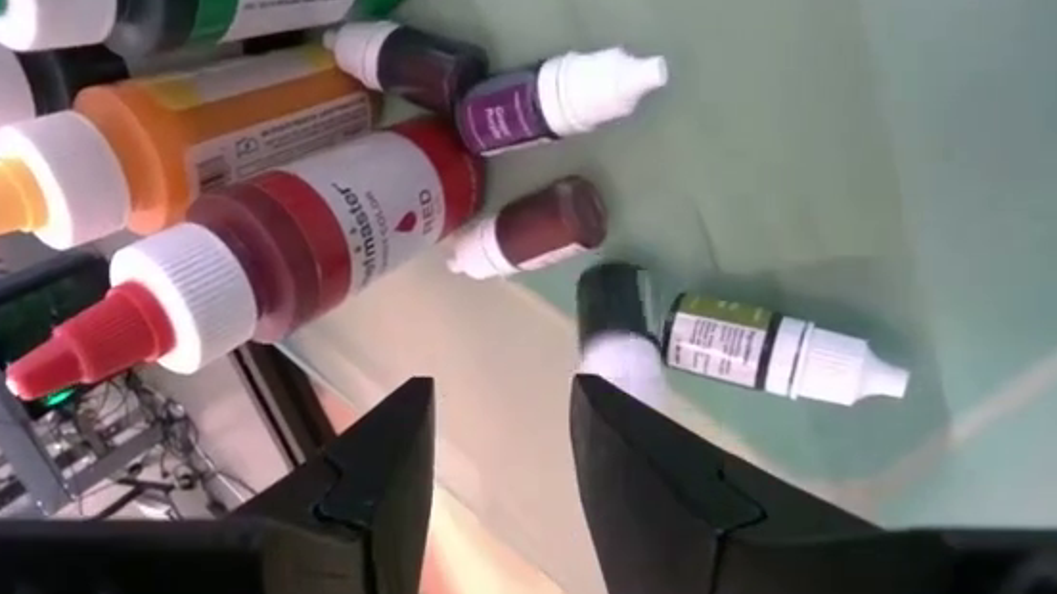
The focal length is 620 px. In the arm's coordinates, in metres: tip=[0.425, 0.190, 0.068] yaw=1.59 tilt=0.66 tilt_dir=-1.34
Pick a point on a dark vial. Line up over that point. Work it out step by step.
Dark vial: pixel (617, 313)
Where the gripper would land: (642, 284)
Gap right in the image ≈ -0.002 m
Gap up in the image ≈ -0.005 m
Image right, in the arm's axes = (cos(yaw), sin(yaw)) = (cos(1.59), sin(1.59)) = (-0.019, 1.000)
Image up, in the arm's axes = (-sin(yaw), cos(yaw)) = (-1.000, -0.019)
Move = gap right · image right + gap up · image up = -0.002 · (-0.019, 1.000) + (-0.005) · (-1.000, -0.019) = (0.005, -0.002) m
Goal = tip + move = (0.425, 0.190) + (0.005, -0.002) = (0.430, 0.188) m
Distance to move = √(0.005² + (-0.002)²) = 0.005 m
Lined up already (within 0.02 m)? 0.005 < 0.02, so yes
